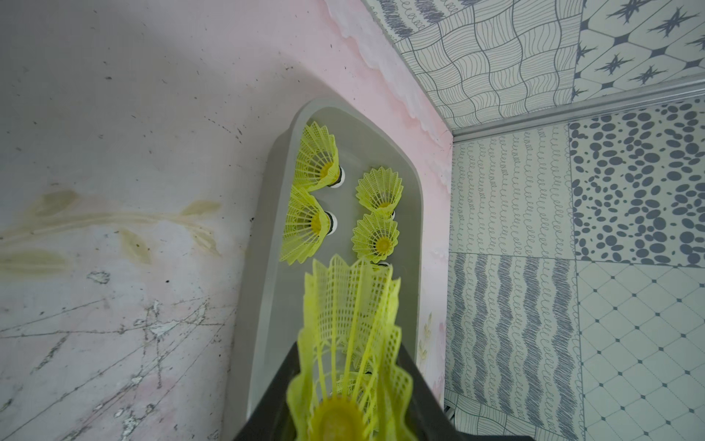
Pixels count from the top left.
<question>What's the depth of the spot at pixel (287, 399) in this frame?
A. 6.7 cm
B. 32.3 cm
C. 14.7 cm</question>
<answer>A</answer>
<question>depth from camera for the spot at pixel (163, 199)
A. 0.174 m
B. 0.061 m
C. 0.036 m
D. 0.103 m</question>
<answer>A</answer>
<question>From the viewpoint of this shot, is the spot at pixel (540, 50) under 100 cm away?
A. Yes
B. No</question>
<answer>A</answer>
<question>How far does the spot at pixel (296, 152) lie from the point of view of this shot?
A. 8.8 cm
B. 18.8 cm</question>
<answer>B</answer>
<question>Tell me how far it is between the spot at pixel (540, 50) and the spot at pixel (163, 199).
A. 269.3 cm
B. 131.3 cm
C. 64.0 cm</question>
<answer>C</answer>
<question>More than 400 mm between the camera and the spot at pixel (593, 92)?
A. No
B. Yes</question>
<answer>B</answer>
